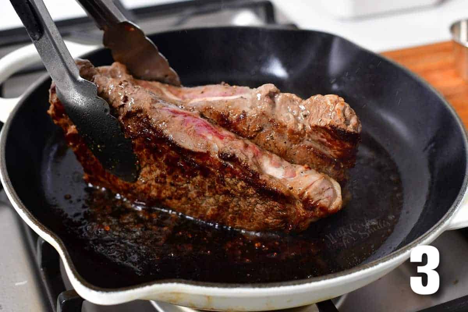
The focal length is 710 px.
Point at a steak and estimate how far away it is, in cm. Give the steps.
Location: (199, 163)
Opposite edges: (50, 100), (333, 213)
Size in the image = √((333 − 50)² + (213 − 100)²) = 305 px
Physical size ≈ 18.5 cm
Distance = focal length × physical size / size in the image = 710 × 18.5 / 305 = 43.1 cm
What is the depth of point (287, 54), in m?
0.568
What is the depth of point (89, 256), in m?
0.428
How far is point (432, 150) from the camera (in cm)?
47.7
